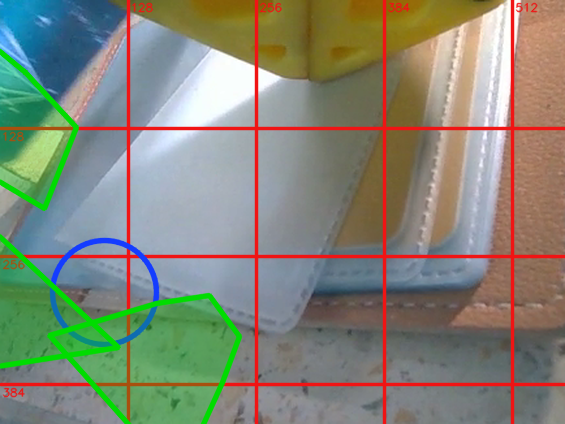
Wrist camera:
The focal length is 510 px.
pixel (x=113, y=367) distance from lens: 103 millimetres
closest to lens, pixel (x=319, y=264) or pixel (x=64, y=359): pixel (x=319, y=264)
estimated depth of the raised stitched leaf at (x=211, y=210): 102 millimetres
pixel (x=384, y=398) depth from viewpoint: 63 millimetres
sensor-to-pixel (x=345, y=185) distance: 83 millimetres
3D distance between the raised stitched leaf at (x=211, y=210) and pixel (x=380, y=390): 52 millimetres
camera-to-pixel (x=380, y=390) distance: 64 millimetres
